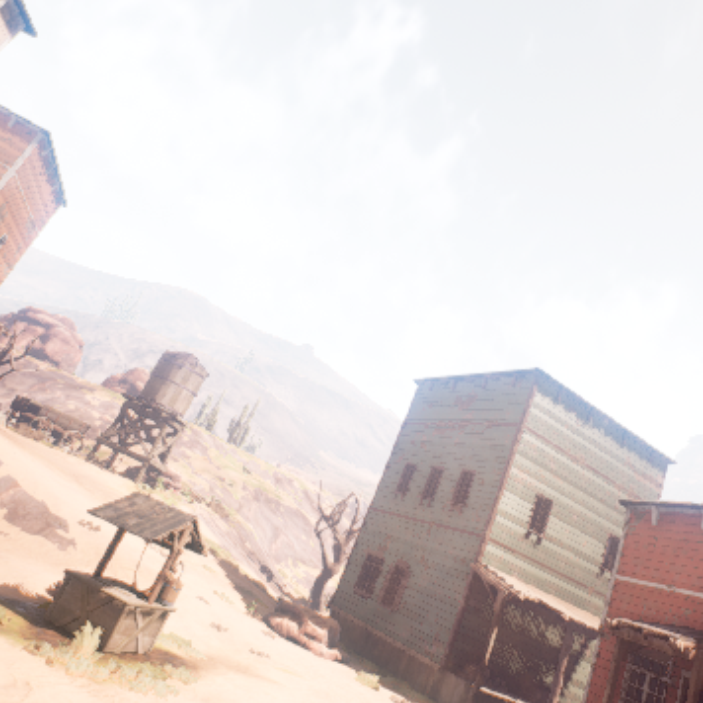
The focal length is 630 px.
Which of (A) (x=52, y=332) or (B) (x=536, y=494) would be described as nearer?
(B) (x=536, y=494)

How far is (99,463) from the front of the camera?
38.3 metres

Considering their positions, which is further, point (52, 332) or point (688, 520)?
point (52, 332)

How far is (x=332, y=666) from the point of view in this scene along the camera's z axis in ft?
64.4

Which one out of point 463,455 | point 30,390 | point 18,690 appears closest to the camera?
point 18,690

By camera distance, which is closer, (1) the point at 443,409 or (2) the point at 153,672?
(2) the point at 153,672

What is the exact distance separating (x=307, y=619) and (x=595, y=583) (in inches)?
412

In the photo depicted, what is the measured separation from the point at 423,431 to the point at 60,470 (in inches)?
553

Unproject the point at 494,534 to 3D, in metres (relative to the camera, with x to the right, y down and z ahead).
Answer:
(4.98, 6.03, 21.24)

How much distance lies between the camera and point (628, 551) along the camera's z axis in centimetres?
1763

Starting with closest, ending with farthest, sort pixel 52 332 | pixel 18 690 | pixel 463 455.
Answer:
pixel 18 690, pixel 463 455, pixel 52 332

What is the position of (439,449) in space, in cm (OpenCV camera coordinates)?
(381, 388, 2583)

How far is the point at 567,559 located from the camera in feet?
74.2

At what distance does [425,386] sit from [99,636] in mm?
19687

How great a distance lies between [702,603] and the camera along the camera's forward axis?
14.7 m

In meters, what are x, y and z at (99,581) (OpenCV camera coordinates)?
(-4.25, 3.96, 12.20)

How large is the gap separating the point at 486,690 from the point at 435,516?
249 inches

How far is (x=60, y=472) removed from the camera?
25087 millimetres

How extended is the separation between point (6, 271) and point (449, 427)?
23.5 m

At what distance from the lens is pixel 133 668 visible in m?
10.8

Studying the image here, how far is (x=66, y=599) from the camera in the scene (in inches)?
472

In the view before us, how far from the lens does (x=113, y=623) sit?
11.5m

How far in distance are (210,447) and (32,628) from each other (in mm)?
40537
